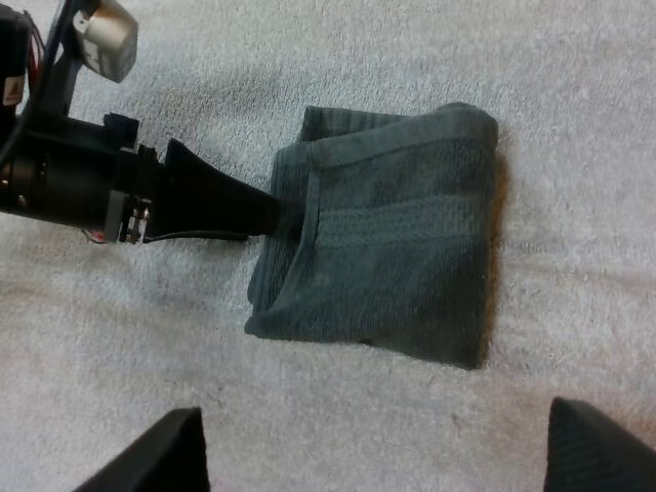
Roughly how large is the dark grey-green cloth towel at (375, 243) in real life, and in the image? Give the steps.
Real size ≈ 14.7 cm
Edges: (361, 341), (394, 116)
Apparent size = √((394 − 361)² + (341 − 116)²) = 227 px
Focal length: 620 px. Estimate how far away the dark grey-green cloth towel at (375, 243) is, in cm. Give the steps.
Depth = focal length × real size / apparent size = 620 × 14.7 / 227 = 40.1 cm
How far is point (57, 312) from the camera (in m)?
0.485
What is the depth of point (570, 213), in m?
0.351
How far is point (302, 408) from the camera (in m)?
0.387
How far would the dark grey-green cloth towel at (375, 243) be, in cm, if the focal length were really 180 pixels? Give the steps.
Depth = focal length × real size / apparent size = 180 × 14.7 / 227 = 11.7 cm
